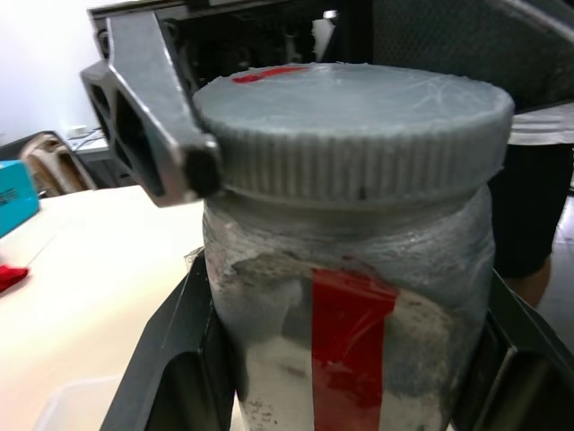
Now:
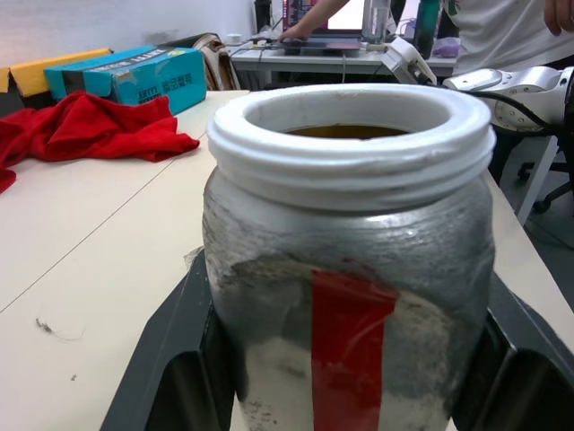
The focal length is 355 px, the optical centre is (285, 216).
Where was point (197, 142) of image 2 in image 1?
[25, 270]
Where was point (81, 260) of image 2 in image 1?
out of view
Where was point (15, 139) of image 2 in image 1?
out of view
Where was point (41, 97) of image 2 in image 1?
out of view
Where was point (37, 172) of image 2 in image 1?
out of view
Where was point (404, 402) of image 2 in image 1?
on the gripper
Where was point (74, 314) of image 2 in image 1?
out of view
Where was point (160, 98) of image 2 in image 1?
out of view
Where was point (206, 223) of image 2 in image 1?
on the gripper
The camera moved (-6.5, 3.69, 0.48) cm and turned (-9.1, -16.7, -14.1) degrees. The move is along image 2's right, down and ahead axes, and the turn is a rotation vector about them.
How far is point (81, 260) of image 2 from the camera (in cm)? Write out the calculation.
Same point in image 1: out of view, so can't triangulate
Depth by eye ≈ 31.8 cm
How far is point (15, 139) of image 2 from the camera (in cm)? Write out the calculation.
Same point in image 1: out of view, so can't triangulate
Depth by eye ≈ 50.0 cm
